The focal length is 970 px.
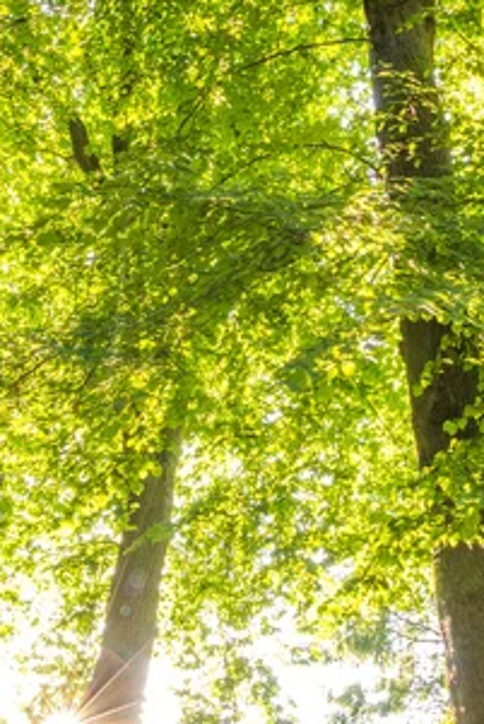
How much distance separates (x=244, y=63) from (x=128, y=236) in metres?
3.19

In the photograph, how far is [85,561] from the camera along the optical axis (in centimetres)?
971

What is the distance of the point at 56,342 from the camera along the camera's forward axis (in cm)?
555

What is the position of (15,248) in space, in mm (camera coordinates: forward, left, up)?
(6850, 1597, 799)

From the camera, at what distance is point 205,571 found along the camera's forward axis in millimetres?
9351

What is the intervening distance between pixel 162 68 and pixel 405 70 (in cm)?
191

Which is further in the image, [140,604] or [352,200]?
[140,604]

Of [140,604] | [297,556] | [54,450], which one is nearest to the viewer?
[54,450]

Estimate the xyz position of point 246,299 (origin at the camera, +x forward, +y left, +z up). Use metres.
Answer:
(5.74, -0.03, 0.37)

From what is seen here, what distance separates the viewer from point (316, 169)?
10005 mm

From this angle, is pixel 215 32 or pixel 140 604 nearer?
pixel 215 32

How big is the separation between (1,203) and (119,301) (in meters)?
7.46

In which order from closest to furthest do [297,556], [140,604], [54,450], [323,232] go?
1. [323,232]
2. [54,450]
3. [297,556]
4. [140,604]

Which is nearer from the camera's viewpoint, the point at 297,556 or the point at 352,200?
the point at 352,200

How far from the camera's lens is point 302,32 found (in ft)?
32.5

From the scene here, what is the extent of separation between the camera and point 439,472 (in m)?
5.54

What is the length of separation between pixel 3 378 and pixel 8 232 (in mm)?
1169

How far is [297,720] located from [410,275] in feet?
20.5

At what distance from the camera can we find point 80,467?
6169 millimetres

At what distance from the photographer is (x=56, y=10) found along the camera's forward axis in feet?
26.1

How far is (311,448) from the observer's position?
321 inches

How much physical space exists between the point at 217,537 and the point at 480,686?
7.39 ft

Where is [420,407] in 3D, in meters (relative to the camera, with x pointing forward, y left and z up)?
(7.35, -1.36, -0.35)
